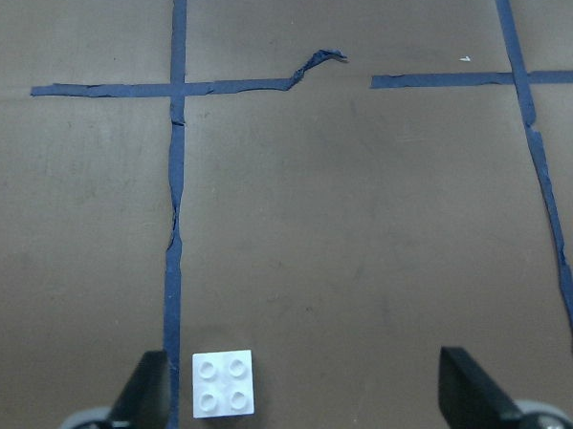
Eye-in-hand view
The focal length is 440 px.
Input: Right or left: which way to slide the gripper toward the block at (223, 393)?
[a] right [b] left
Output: [b]
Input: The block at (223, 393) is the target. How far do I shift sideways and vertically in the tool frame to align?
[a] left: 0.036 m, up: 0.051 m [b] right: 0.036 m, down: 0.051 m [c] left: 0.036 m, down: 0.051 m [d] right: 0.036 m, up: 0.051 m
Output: [c]
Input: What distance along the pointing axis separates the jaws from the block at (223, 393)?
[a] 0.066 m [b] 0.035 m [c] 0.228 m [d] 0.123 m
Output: [a]
